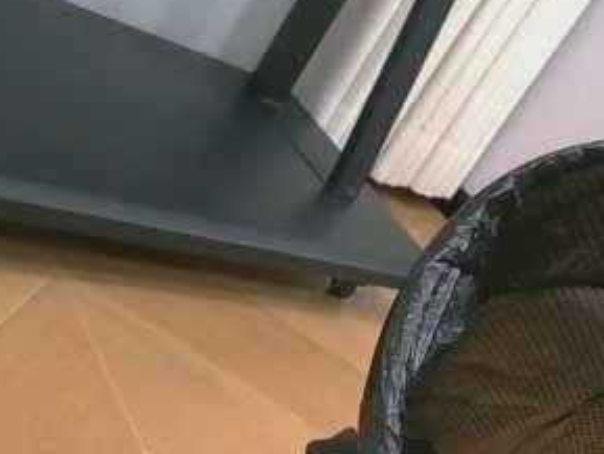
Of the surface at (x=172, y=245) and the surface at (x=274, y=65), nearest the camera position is the surface at (x=172, y=245).
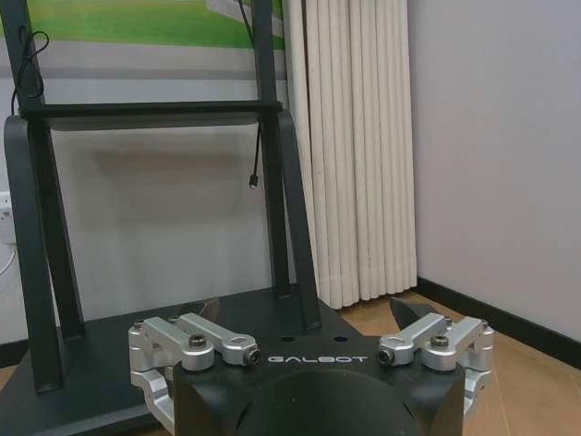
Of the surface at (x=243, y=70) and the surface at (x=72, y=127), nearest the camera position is the surface at (x=72, y=127).
